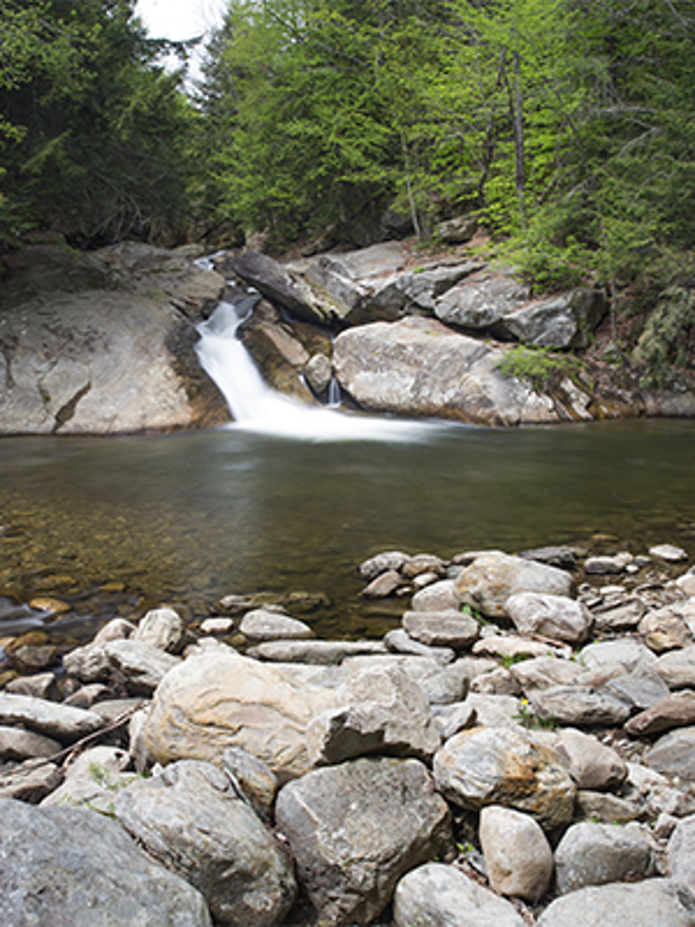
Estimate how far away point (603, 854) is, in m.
2.154
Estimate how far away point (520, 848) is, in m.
2.148
